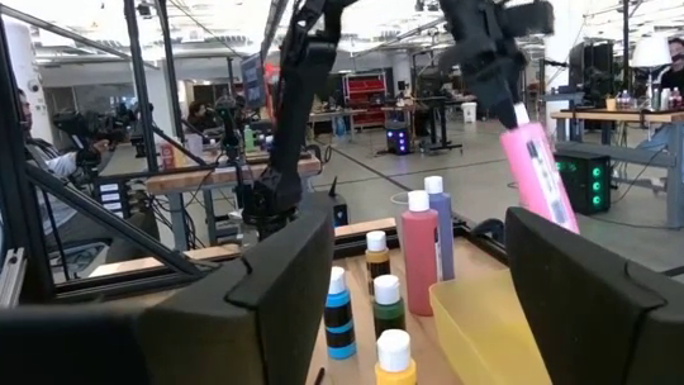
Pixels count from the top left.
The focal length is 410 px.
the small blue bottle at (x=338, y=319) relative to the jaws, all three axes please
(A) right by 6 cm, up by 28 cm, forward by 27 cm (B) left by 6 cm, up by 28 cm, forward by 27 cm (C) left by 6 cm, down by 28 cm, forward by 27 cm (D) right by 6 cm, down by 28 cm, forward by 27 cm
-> (C) left by 6 cm, down by 28 cm, forward by 27 cm
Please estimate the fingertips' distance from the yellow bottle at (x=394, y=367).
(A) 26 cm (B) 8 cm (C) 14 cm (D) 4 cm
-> (A) 26 cm
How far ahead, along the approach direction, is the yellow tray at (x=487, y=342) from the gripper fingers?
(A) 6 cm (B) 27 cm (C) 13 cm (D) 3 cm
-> (B) 27 cm
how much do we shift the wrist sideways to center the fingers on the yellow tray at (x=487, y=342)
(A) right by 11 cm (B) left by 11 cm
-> (A) right by 11 cm
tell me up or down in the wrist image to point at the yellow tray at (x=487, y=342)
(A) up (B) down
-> (B) down
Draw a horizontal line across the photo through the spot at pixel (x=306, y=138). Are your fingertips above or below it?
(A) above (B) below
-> (B) below
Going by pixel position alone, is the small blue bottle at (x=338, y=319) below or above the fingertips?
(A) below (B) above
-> (A) below
